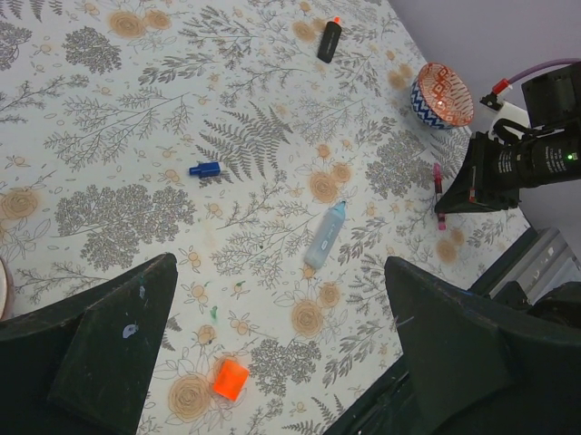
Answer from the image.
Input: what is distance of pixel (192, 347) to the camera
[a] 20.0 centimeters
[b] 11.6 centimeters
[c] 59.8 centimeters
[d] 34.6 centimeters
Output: d
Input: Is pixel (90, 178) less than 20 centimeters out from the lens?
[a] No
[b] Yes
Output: a
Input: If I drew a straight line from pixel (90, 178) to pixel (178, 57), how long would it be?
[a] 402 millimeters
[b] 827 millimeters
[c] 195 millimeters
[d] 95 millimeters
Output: c
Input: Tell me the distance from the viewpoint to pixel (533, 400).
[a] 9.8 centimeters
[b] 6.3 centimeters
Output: b
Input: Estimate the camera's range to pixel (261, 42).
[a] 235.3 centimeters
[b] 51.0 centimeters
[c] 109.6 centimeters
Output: b
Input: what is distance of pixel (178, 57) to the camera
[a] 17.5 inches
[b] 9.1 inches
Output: a
